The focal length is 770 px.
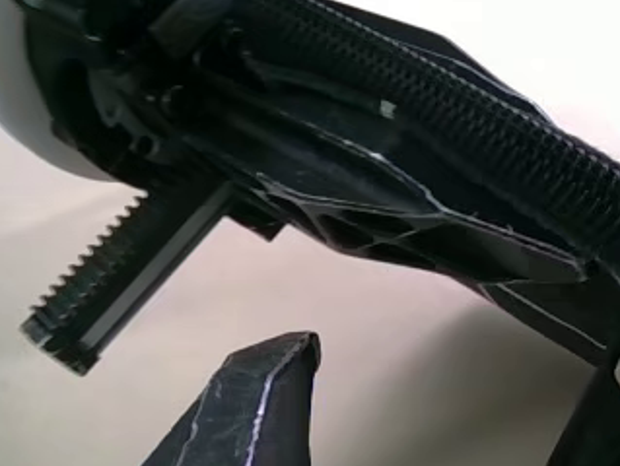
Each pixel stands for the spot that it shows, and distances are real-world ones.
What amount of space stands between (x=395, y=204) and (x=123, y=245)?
0.054m

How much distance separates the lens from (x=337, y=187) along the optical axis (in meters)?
0.106

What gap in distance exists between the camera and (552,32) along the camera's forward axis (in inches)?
11.41

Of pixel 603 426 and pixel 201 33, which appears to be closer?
pixel 603 426

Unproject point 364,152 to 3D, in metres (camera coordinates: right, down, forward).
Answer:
(0.007, -0.011, 0.102)

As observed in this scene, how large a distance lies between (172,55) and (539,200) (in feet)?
0.205

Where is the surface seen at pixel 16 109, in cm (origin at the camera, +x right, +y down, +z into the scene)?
(-4.9, -2.1, 13.7)

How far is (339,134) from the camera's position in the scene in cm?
10.5

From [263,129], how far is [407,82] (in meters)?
0.027

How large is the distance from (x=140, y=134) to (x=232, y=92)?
1.9 cm

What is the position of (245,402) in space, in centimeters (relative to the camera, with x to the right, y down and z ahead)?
(-0.6, 1.7, 7.5)

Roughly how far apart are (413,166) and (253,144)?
2.9 centimetres

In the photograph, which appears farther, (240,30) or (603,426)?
(240,30)

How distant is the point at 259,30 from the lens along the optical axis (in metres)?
0.116

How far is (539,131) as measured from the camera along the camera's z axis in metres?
0.087

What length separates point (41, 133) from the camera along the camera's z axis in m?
0.142

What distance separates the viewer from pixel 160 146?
0.130m

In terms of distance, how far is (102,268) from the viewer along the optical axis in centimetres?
13.3

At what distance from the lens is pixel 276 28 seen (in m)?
0.114

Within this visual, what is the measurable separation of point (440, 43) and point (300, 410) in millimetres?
54
